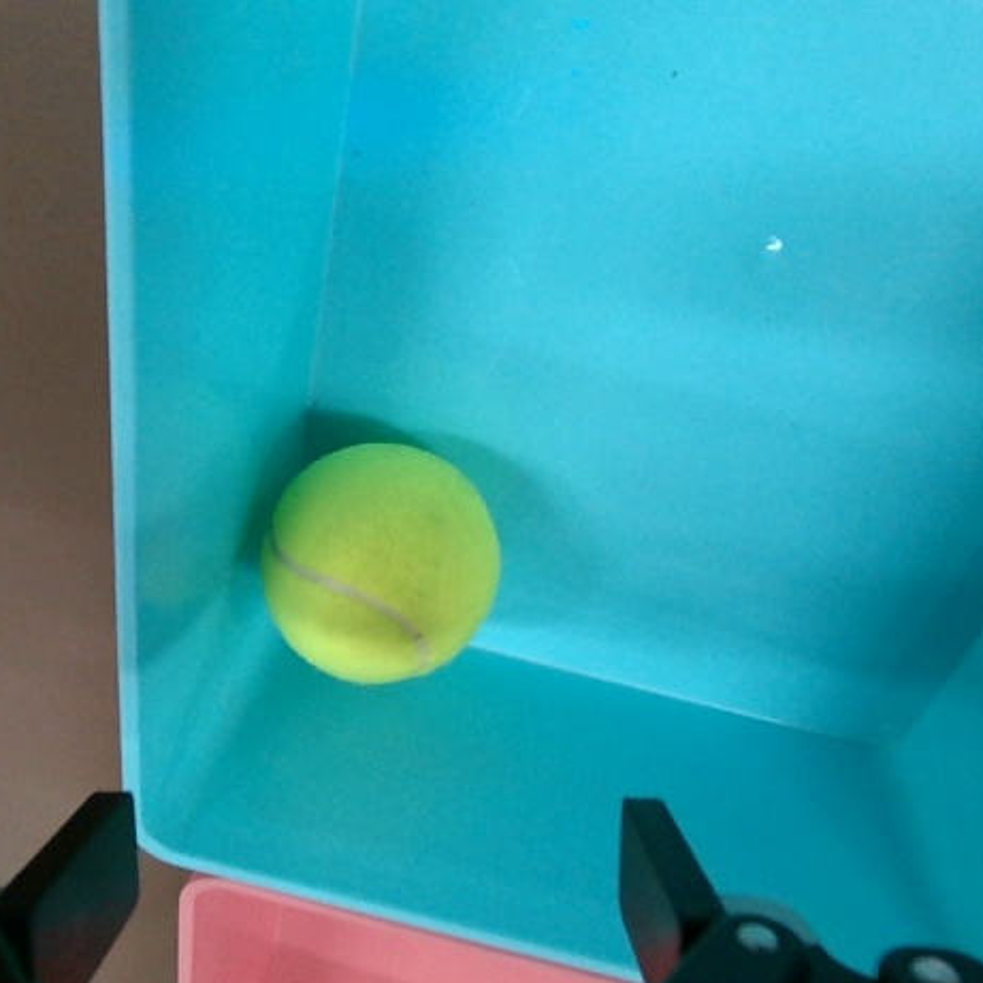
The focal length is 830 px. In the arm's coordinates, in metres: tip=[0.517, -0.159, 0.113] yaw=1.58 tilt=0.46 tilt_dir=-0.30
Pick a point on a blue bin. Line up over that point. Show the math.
Blue bin: at (740, 286)
Going straight down, the gripper lands at: (428, 633)
Offset right in the image ≈ 0.075 m
Offset up in the image ≈ 0.074 m
Image right, in the arm's axes = (cos(yaw), sin(yaw)) = (cos(1.58), sin(1.58)) = (-0.009, 1.000)
Image up, in the arm's axes = (-sin(yaw), cos(yaw)) = (-1.000, -0.009)
Move = offset right * image right + offset up * image up = 0.075 * (-0.009, 1.000) + 0.074 * (-1.000, -0.009) = (-0.075, 0.074) m
Goal = tip + move = (0.517, -0.159) + (-0.075, 0.074) = (0.442, -0.085) m
Length of the move = sqrt((-0.075)^2 + 0.074^2) = 0.105 m
Lined up already (within 0.02 m)? 0.105 >= 0.02, so no
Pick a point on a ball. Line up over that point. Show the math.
Ball: at (380, 559)
Going straight down, the gripper lands at: (428, 633)
Offset right in the image ≈ -0.012 m
Offset up in the image ≈ 0.019 m
Image right, in the arm's axes = (cos(yaw), sin(yaw)) = (cos(1.58), sin(1.58)) = (-0.009, 1.000)
Image up, in the arm's axes = (-sin(yaw), cos(yaw)) = (-1.000, -0.009)
Move = offset right * image right + offset up * image up = -0.012 * (-0.009, 1.000) + 0.019 * (-1.000, -0.009) = (-0.019, -0.012) m
Goal = tip + move = (0.517, -0.159) + (-0.019, -0.012) = (0.498, -0.171) m
Length of the move = sqrt((-0.019)^2 + (-0.012)^2) = 0.022 m
Lined up already (within 0.02 m)? 0.022 >= 0.02, so no
